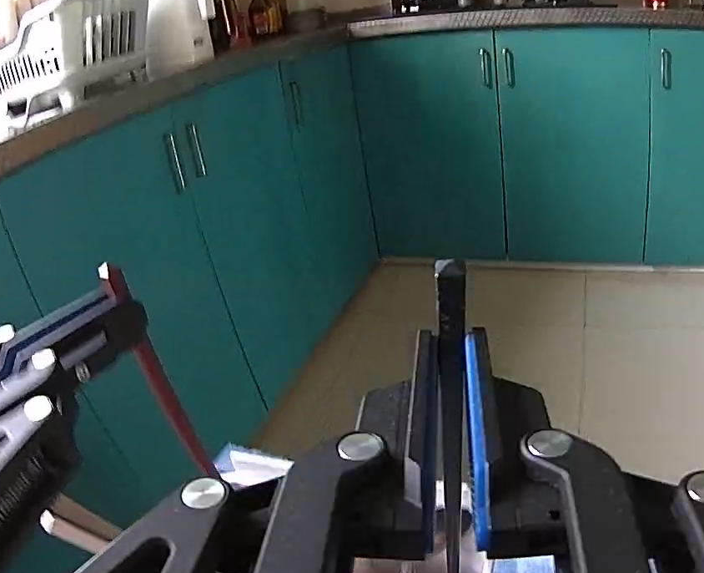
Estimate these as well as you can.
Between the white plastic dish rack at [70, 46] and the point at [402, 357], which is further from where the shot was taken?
Looking at the point at [402, 357] and the white plastic dish rack at [70, 46], the one further back is the point at [402, 357].
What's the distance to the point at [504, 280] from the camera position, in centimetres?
Measured from the camera, the point at [504, 280] is 153.5 cm away.
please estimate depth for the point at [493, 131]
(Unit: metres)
From the lens, the point at [493, 131] is about 1.364 m away.
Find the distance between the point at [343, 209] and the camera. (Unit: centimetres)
The point at [343, 209] is at a depth of 146.9 cm.
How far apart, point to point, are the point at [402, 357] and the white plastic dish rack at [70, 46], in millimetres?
In the real scene, the point at [402, 357] and the white plastic dish rack at [70, 46] are separated by 1034 mm, point to point.
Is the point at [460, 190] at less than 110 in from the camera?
yes
